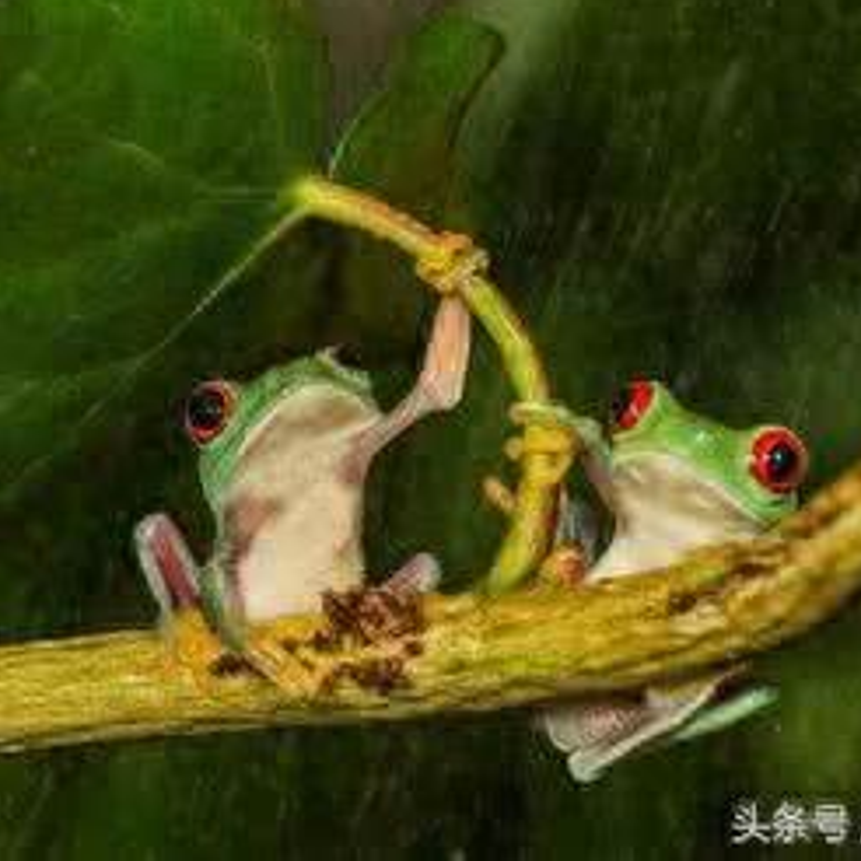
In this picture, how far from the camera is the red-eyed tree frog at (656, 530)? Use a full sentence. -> From the lens, the red-eyed tree frog at (656, 530) is about 41.6cm away.
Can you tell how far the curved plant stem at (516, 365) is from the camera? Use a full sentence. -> Seen from the camera, the curved plant stem at (516, 365) lies at a depth of 37.5cm.
